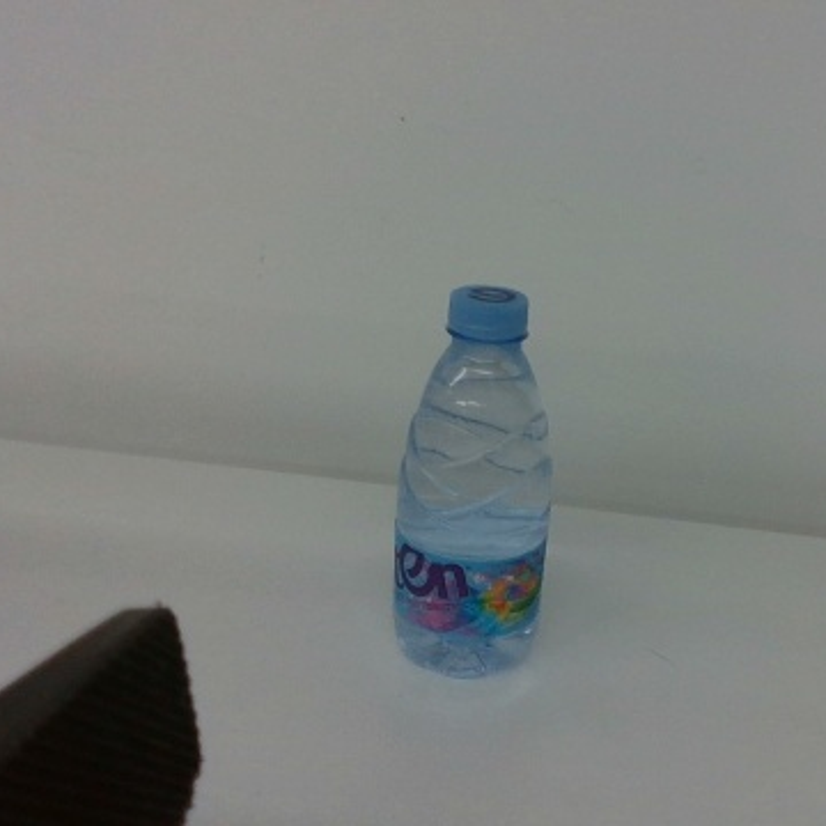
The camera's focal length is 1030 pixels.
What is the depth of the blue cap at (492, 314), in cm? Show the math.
Real size ~ 2.9 cm
Edges: (451, 310), (526, 318)
Size in pixels = sqrt((526 - 451)**2 + (318 - 310)**2) = 75 px
Depth = focal length * real size / size in pixels = 1030 * 2.9 / 75 = 39.8 cm
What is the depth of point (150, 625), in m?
0.113
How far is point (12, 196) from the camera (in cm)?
62.2
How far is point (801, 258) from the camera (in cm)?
60.2
